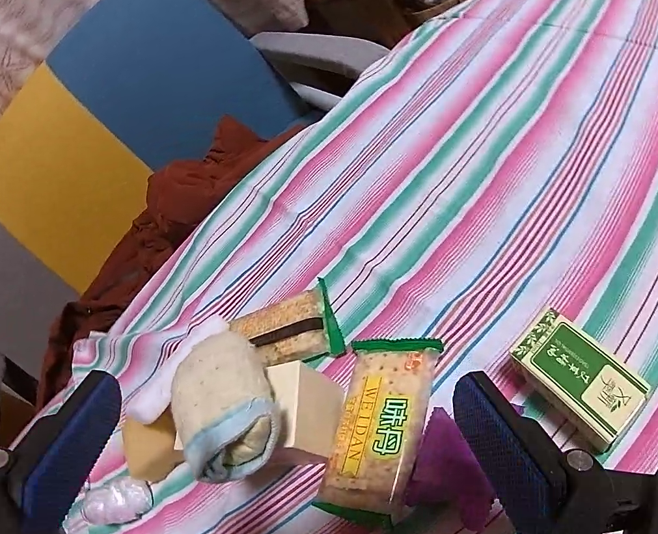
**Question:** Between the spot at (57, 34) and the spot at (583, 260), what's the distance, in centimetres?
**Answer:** That's roughly 119.7 cm.

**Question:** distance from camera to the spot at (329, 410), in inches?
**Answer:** It's about 9.0 in away.

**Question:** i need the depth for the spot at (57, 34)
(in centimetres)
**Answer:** I'd say 75.2 cm.

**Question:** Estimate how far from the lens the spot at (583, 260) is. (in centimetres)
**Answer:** 20.5 cm from the camera.

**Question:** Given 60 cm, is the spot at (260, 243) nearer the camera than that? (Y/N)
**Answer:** Y

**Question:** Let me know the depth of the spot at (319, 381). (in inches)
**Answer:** The depth is 9.0 in.

